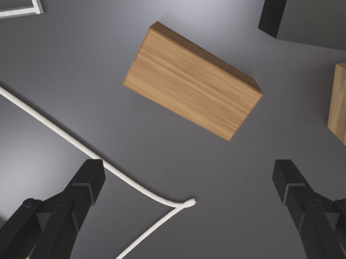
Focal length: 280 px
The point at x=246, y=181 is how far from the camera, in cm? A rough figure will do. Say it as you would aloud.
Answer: Twenty-six centimetres.
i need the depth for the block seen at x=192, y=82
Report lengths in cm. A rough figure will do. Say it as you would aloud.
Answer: Eighteen centimetres.
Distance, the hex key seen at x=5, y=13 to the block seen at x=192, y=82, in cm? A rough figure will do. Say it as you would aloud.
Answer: Fourteen centimetres.
